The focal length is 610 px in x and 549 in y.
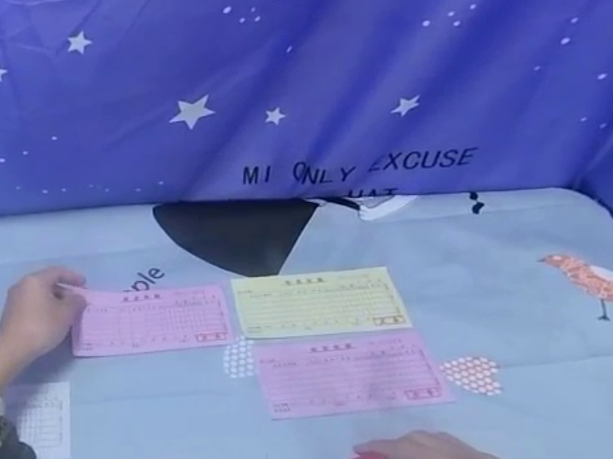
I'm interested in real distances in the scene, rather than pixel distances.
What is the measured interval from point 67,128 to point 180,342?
10.43 inches

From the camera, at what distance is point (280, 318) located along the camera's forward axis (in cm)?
65.3

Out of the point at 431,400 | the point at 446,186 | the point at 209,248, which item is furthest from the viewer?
the point at 446,186

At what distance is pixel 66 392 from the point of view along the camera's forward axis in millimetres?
550

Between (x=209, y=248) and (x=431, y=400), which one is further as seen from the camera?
(x=209, y=248)

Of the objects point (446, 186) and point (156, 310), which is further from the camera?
point (446, 186)

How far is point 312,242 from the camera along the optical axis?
2.404 feet

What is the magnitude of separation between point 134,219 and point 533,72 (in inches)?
16.90

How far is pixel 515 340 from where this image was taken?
2.223 ft

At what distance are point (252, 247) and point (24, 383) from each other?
304mm

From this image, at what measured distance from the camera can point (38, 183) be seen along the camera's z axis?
0.64m

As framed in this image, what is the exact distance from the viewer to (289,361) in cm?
62.2

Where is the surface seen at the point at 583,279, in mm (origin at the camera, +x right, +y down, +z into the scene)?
(261, 57, 737)

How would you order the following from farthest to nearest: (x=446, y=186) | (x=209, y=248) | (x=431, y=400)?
(x=446, y=186) > (x=209, y=248) > (x=431, y=400)

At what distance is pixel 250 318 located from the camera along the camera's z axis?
0.65 meters

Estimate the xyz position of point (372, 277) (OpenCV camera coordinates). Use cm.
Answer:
(6.6, 5.8, 71.4)

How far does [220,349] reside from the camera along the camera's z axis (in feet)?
2.03

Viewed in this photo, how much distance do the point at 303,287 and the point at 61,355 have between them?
0.27m

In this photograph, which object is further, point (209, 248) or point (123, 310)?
point (209, 248)

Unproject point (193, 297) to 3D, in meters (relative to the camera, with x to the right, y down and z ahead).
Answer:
(-0.115, 0.081, 0.656)

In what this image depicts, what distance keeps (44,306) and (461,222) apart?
482 mm

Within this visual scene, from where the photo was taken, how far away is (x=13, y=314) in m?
0.51

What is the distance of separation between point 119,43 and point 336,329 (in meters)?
0.37
